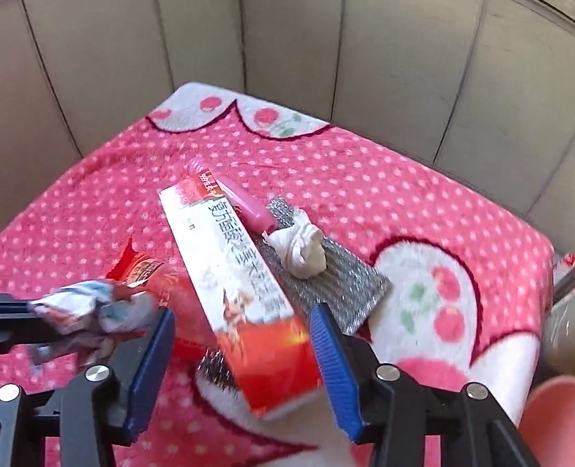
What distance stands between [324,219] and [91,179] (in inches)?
9.86

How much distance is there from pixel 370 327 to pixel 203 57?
97.3 cm

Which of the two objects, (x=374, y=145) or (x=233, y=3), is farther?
(x=233, y=3)

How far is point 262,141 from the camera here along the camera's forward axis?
34.3cm

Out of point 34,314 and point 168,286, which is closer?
point 34,314

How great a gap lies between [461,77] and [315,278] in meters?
0.841

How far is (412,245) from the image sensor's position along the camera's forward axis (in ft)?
0.895

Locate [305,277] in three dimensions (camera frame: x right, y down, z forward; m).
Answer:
(0.013, 0.033, 0.234)

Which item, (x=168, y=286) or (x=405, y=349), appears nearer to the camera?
(x=168, y=286)

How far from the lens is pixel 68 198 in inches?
10.95

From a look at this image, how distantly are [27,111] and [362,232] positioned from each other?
69.2 centimetres

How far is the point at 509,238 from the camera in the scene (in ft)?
0.896

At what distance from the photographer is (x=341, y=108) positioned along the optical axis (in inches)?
40.94

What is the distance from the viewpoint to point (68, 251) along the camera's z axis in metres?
0.244

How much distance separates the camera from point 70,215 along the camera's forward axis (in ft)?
0.877

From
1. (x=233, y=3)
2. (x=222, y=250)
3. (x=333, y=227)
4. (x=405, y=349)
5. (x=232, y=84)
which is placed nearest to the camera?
(x=222, y=250)

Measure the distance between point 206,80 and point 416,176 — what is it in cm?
88.7

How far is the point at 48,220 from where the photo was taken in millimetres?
259

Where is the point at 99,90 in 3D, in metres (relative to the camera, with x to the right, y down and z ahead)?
(-0.451, -0.354, 0.623)

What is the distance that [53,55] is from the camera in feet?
1.510

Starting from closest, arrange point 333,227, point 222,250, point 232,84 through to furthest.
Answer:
1. point 222,250
2. point 333,227
3. point 232,84

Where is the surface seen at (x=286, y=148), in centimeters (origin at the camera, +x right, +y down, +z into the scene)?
(0.0, -9.1, 33.7)

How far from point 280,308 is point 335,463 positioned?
0.119 metres
